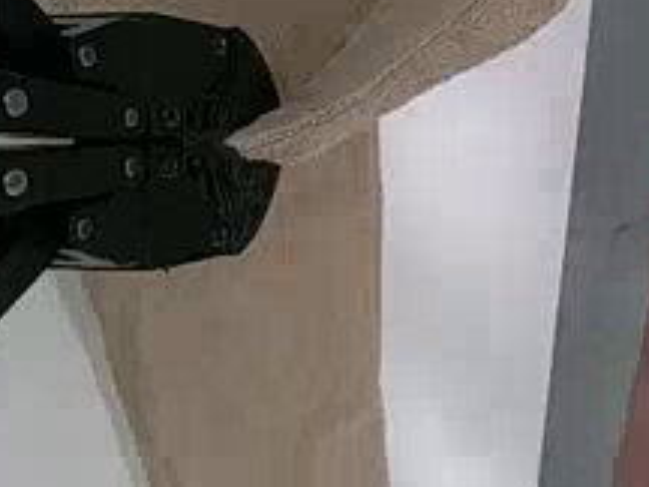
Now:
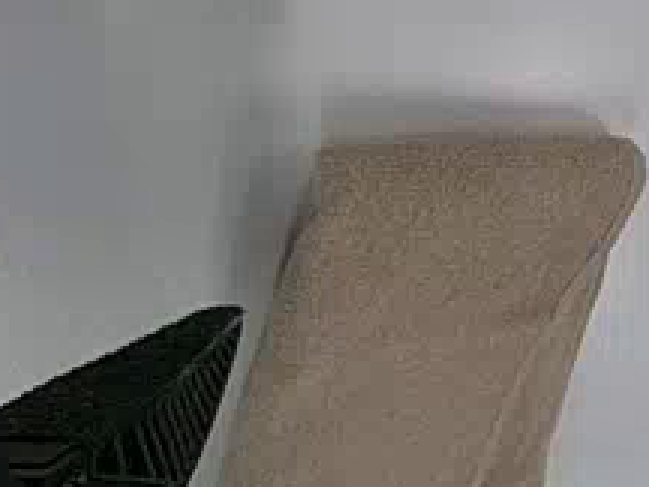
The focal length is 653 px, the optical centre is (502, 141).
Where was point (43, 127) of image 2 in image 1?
out of view
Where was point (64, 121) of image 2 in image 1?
out of view
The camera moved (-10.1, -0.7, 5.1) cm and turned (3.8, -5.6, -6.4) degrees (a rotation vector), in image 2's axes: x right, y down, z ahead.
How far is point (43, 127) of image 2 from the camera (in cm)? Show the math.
In image 1: out of view, so can't triangulate
Depth ≈ 20.6 cm
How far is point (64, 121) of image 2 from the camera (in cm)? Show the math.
In image 1: out of view, so can't triangulate
Depth ≈ 20.9 cm
